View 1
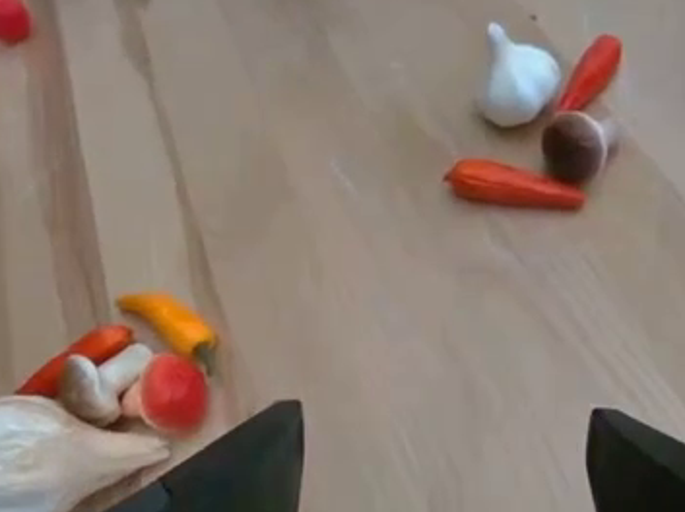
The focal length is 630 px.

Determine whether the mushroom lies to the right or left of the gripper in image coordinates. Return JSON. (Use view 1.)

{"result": "left"}

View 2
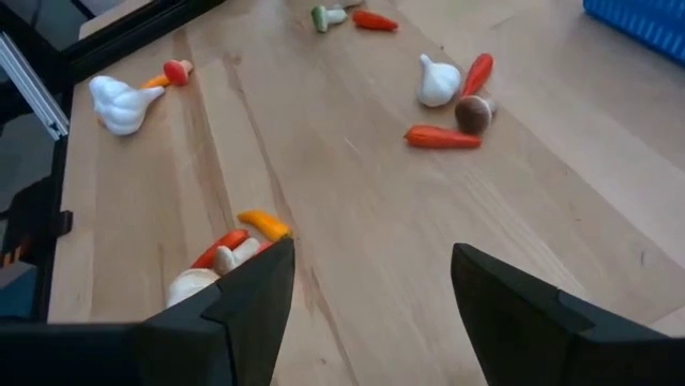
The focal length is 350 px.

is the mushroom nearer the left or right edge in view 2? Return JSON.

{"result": "left"}

